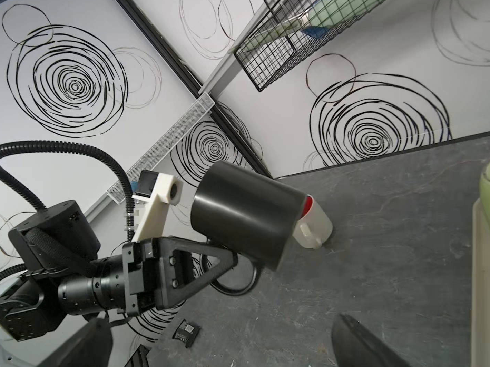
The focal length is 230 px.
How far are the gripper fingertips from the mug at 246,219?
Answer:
0.127 m
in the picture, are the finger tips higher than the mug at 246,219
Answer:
no
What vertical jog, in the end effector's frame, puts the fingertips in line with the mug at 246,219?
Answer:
down by 0.027 m
